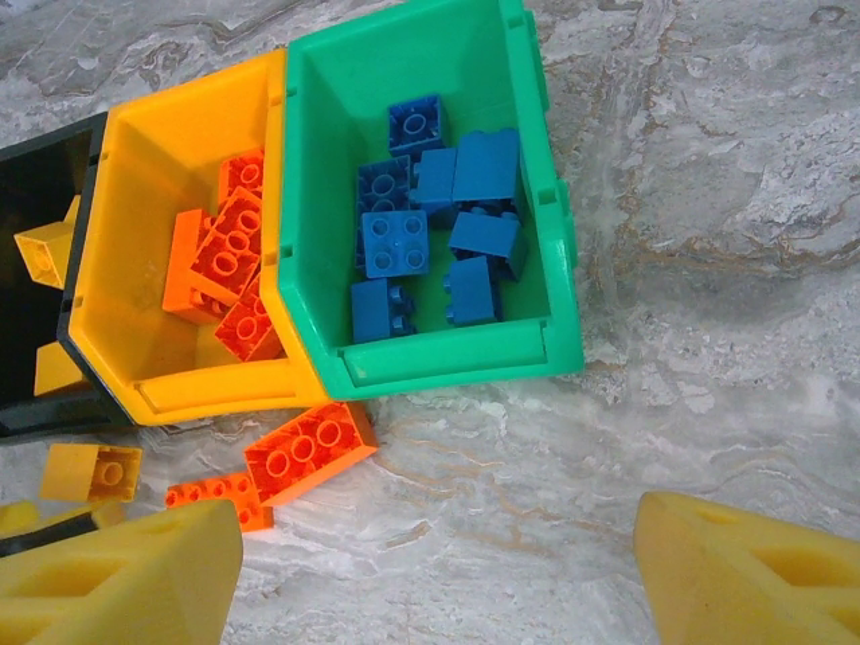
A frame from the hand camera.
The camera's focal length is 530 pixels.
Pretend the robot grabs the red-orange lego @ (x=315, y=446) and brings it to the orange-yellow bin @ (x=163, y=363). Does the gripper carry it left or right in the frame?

Left.

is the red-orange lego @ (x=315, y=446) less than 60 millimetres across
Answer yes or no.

Yes.

